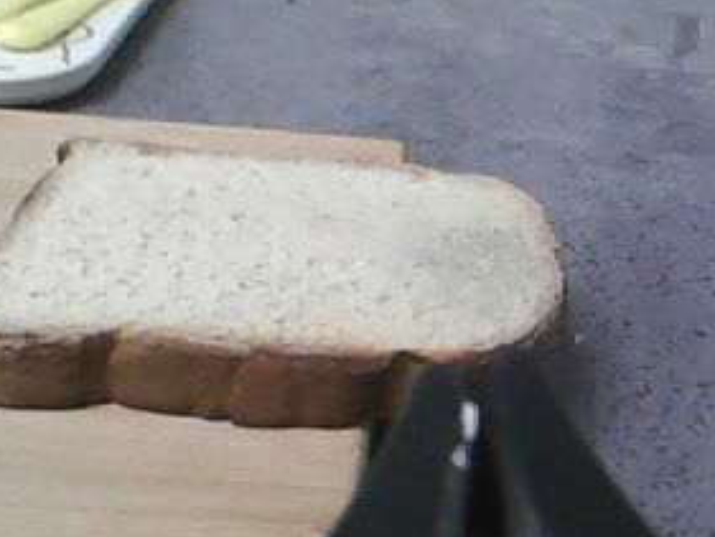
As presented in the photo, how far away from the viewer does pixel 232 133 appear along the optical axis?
1.380 feet

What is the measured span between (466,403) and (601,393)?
22.4cm

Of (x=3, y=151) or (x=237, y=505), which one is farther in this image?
(x=3, y=151)

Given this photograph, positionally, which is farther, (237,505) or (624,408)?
(624,408)

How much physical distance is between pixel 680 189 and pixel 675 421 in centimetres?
14.6

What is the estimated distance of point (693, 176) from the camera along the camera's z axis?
44.9 centimetres

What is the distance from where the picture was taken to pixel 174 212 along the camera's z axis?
0.328 m

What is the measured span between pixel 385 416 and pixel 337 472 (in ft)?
0.067

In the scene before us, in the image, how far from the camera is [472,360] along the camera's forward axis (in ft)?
0.889

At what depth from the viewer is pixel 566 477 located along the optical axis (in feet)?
0.298

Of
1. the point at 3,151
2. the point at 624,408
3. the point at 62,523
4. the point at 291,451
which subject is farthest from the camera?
the point at 3,151

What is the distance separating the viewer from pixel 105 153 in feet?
1.168

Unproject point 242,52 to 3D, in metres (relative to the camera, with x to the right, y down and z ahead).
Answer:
(-0.051, -0.096, 0.554)

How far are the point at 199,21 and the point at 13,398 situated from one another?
0.342 m

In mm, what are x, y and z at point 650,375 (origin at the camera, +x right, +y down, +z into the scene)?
(77, 28, 330)

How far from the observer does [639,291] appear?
369 mm

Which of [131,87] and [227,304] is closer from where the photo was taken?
[227,304]

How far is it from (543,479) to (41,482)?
0.184 metres

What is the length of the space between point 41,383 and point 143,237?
0.052m

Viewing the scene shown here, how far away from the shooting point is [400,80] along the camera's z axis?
0.530m

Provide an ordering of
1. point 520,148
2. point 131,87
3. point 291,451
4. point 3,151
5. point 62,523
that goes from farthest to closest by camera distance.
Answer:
point 131,87
point 520,148
point 3,151
point 291,451
point 62,523

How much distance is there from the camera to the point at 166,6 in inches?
23.83

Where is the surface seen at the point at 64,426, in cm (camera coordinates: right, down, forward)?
(-6.0, 3.2, 27.5)
